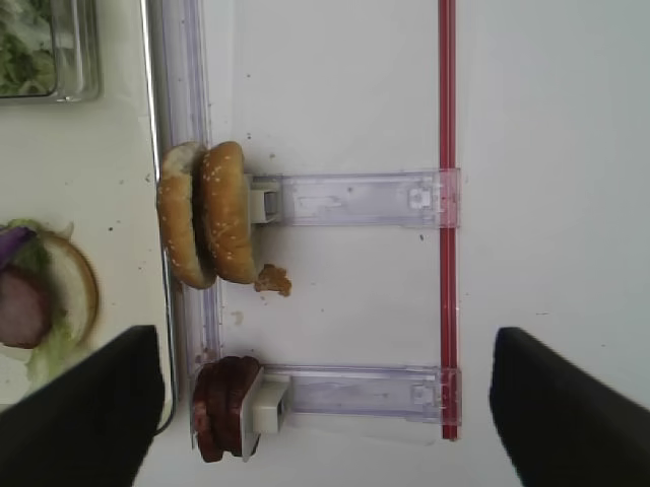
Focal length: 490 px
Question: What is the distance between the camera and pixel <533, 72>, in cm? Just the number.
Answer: 30.7

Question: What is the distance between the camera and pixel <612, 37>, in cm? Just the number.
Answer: 30.0

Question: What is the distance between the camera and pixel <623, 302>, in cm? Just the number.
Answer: 31.8

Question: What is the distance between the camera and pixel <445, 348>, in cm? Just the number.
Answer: 33.5

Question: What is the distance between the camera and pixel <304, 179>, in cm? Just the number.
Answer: 33.2

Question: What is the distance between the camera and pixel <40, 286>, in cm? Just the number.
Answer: 32.5

